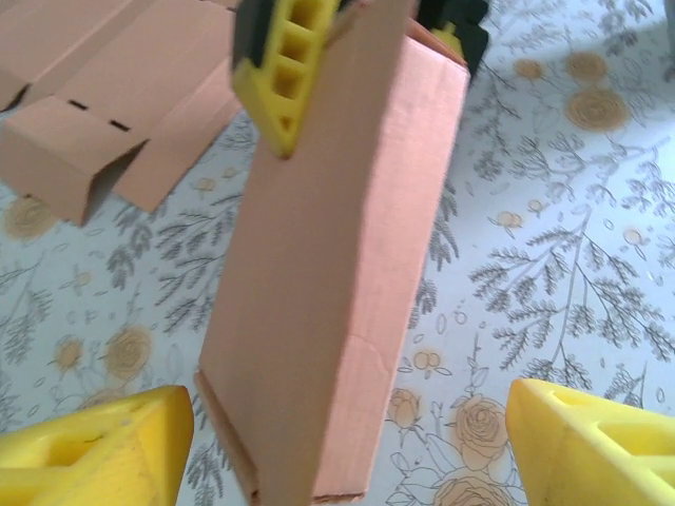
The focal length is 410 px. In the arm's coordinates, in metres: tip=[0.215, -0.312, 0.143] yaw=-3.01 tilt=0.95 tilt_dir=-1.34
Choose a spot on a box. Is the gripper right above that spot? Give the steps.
Box: at (338, 264)
Spot straight below the gripper: (350, 405)
Offset right in the image ~ -0.002 m
Offset up in the image ~ 0.034 m
Image right, in the arm's axes = (cos(yaw), sin(yaw)) = (cos(-3.01), sin(-3.01)) = (-0.991, -0.131)
Image up, in the arm's axes = (-sin(yaw), cos(yaw)) = (0.131, -0.991)
Move = offset right * image right + offset up * image up = -0.002 * (-0.991, -0.131) + 0.034 * (0.131, -0.991) = (0.006, -0.033) m
Target = tip + move = (0.215, -0.312) + (0.006, -0.033) = (0.221, -0.345) m
Length of the move = sqrt(0.006**2 + (-0.033)**2) = 0.034 m
Lined up (within 0.02 m)? 0.034 >= 0.02, so no
